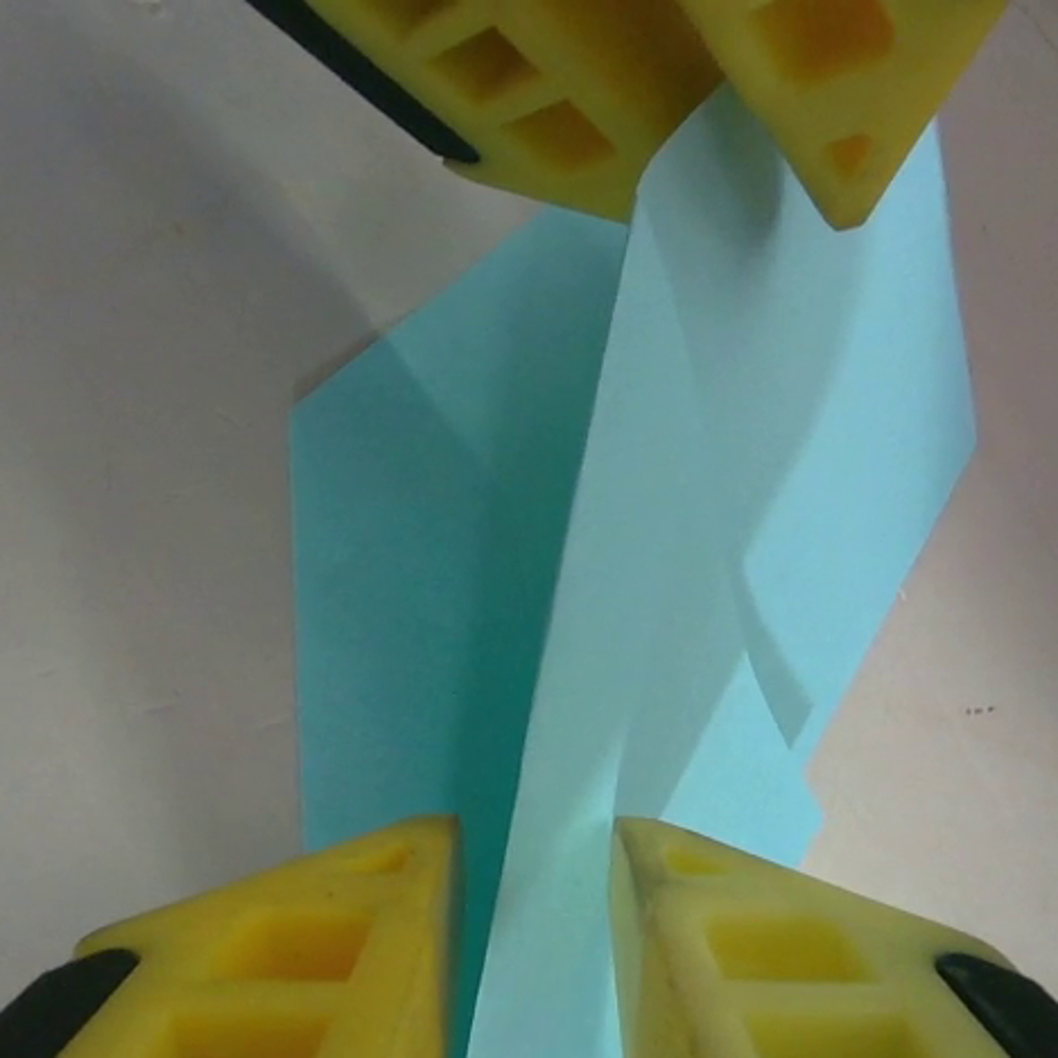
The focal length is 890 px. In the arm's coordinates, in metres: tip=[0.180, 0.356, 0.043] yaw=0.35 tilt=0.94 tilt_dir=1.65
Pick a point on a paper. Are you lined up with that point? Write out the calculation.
Paper: at (460, 525)
Spot straight below the gripper: (497, 869)
Offset right in the picture ≈ -0.003 m
Offset up in the picture ≈ 0.053 m
Picture right, in the arm's axes = (cos(yaw), sin(yaw)) = (cos(0.35), sin(0.35)) = (0.939, 0.343)
Picture up, in the arm's axes = (-sin(yaw), cos(yaw)) = (-0.343, 0.939)
Move = offset right × picture right + offset up × picture up = -0.003 × (0.939, 0.343) + 0.053 × (-0.343, 0.939) = (-0.021, 0.049) m
New position = tip + move = (0.180, 0.356) + (-0.021, 0.049) = (0.159, 0.405) m
Length of the move = √((-0.021)² + 0.049²) = 0.053 m
Lined up (within 0.02 m)? 0.053 ≥ 0.02, so no
